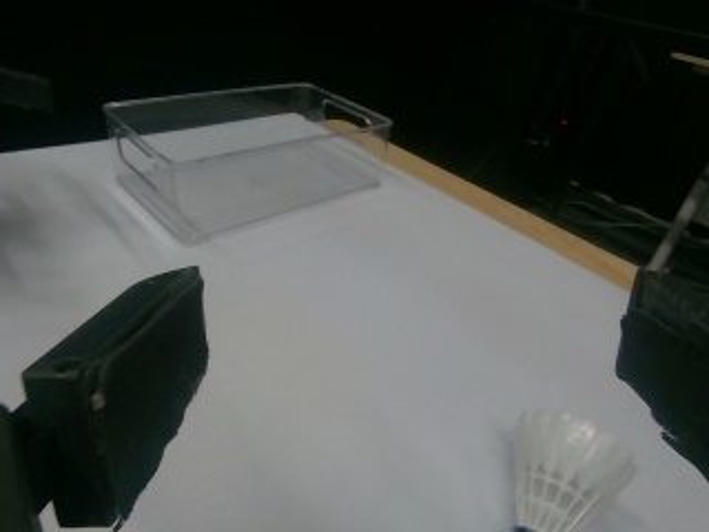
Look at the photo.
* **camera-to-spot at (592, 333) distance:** 0.39m
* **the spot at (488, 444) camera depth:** 0.29m
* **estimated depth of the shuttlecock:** 0.24m
